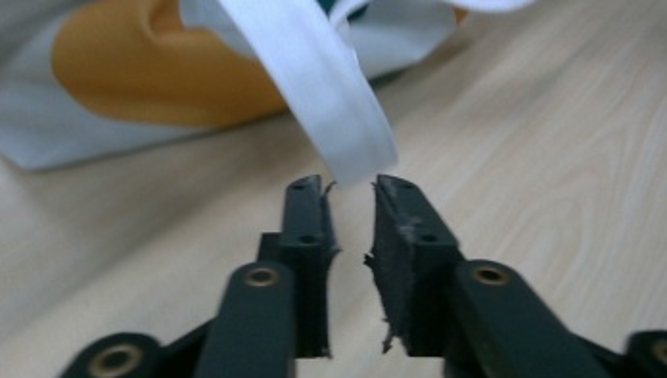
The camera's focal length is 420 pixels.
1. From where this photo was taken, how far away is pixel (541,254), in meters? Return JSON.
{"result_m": 0.201}
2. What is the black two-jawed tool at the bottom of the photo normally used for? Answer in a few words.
Gripping and picking up objects.
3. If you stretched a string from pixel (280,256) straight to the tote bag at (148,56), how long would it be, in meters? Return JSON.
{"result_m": 0.122}
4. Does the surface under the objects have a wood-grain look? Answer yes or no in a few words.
Yes, pale wood grain.
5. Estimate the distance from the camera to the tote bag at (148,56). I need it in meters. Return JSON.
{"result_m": 0.160}
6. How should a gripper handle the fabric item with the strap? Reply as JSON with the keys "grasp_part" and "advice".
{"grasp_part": "strap", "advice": "Close the jaws on the strap and lift slowly, since the fabric is soft and can shift or fold."}
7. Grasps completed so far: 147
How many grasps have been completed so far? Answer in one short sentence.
So far, 147 grasps have been completed.
